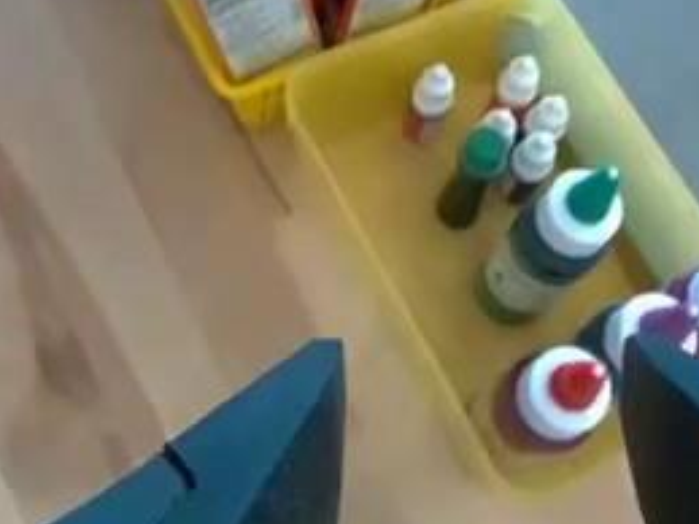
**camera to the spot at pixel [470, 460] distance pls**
320 millimeters.

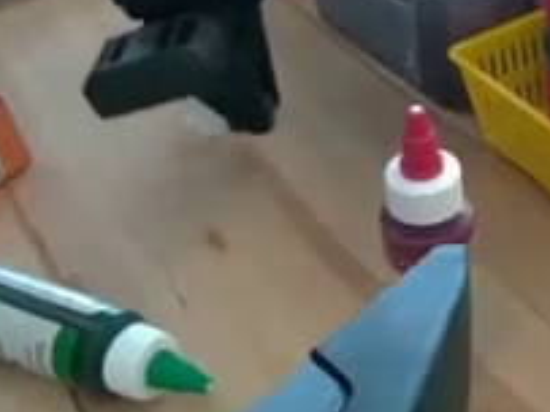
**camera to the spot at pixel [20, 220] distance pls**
487 millimeters.

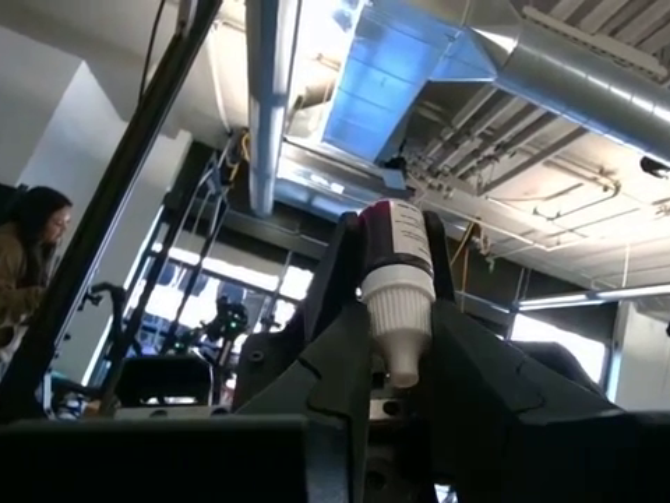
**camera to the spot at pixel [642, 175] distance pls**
2909 millimeters.

